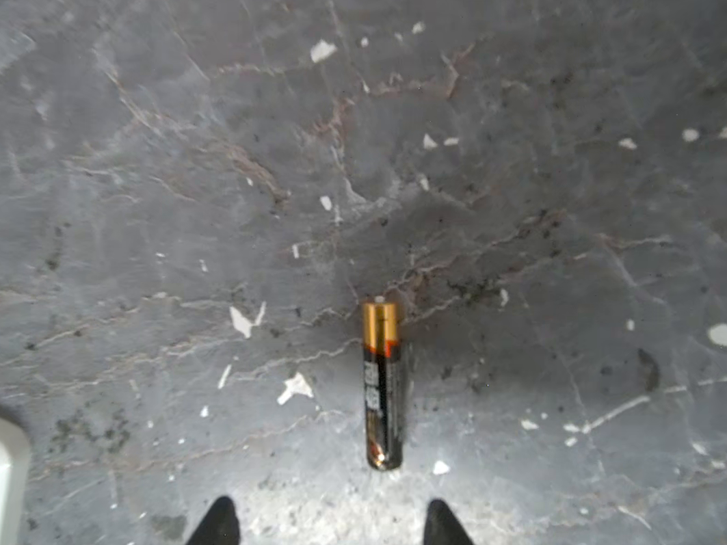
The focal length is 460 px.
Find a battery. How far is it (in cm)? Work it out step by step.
Pixel: (384, 382)
Edges: (382, 297), (384, 470)
Apparent size = √((384 − 382)² + (470 − 297)²) = 173 px
Physical size ≈ 4.4 cm
Distance = focal length × physical size ÷ apparent size = 460 × 4.4 ÷ 173 = 11.7 cm
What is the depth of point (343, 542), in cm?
13.8
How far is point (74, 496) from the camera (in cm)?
15.8
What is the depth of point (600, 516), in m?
0.122
